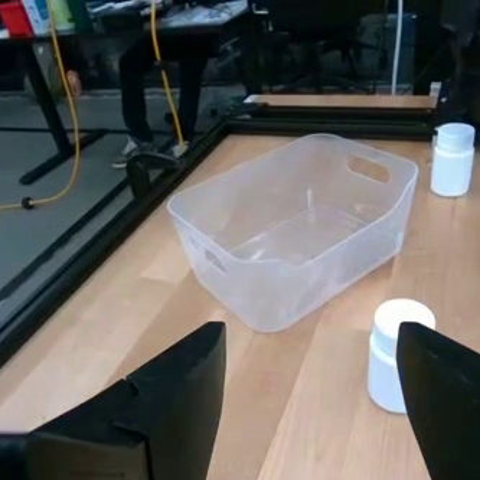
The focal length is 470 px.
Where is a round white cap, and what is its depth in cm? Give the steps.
Pixel: (453, 131)
Edges: (437, 137), (474, 137)
Apparent span = 474 - 437 = 37 px
Real span ≈ 3.7 cm
Depth = focal length * real span / apparent span = 470 * 3.7 / 37 = 47.0 cm
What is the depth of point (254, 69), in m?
2.42
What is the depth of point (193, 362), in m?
0.08
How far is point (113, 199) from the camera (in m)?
2.48
